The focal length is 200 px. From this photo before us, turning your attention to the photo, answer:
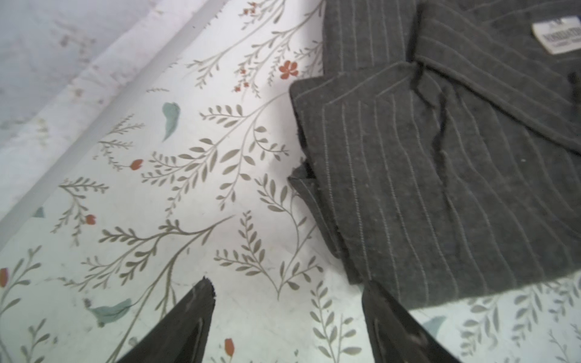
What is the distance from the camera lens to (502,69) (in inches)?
5.03

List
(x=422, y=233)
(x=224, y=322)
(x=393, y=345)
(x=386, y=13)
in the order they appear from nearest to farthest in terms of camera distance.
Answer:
(x=393, y=345)
(x=422, y=233)
(x=224, y=322)
(x=386, y=13)

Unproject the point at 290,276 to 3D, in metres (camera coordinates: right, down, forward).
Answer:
(0.001, 0.056, 0.124)

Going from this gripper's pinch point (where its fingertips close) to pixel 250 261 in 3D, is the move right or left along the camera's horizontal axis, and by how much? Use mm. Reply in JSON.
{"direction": "left", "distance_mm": 24}

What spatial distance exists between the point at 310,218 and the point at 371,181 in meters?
0.044

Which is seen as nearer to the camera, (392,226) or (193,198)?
(392,226)

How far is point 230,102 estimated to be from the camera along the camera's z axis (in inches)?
5.88

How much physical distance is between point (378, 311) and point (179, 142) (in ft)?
0.493

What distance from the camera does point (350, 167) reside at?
108 millimetres

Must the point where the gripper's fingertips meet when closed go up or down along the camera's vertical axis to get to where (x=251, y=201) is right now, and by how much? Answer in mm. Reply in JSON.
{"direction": "up", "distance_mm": 36}

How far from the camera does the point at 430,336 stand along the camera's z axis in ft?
0.214

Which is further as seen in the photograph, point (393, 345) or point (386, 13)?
point (386, 13)

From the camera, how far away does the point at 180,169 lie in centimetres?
14.1

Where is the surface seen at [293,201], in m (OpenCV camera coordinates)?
(0.004, 0.014, 0.133)

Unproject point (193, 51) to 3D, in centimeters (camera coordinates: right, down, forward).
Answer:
(-7.5, -9.3, 16.0)

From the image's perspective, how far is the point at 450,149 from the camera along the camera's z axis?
11.6 centimetres

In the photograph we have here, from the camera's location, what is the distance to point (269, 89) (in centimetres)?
15.0

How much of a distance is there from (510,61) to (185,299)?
0.726 ft

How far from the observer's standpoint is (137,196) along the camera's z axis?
139mm

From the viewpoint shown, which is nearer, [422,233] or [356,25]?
[422,233]

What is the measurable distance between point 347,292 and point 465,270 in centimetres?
5.9

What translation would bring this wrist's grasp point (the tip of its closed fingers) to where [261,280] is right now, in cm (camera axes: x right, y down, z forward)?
(-1.7, 0.8, 2.9)

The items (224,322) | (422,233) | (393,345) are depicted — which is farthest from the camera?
(224,322)

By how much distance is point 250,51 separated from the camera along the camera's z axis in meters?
0.157

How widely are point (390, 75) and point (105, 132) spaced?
8.16 inches

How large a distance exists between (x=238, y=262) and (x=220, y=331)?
0.037 metres

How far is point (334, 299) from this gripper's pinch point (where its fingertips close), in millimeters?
40
